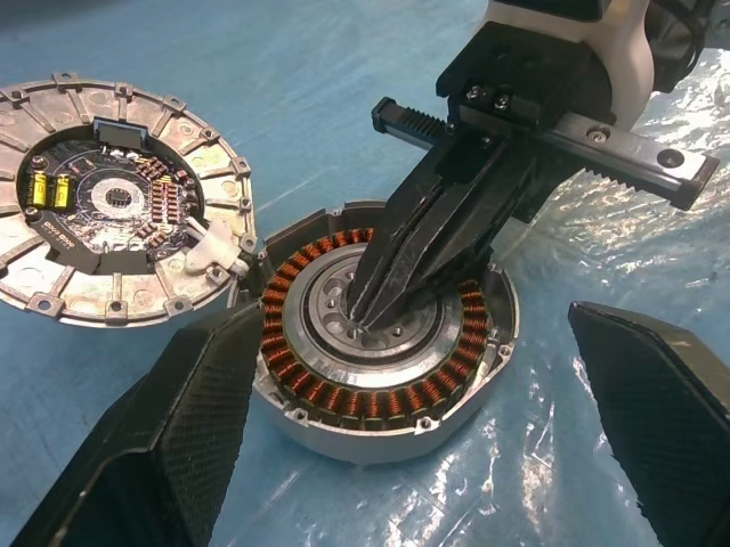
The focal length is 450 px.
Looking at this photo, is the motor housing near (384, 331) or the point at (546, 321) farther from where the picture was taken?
the point at (546, 321)
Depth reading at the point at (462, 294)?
about 15.3 cm
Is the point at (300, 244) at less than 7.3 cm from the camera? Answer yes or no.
no
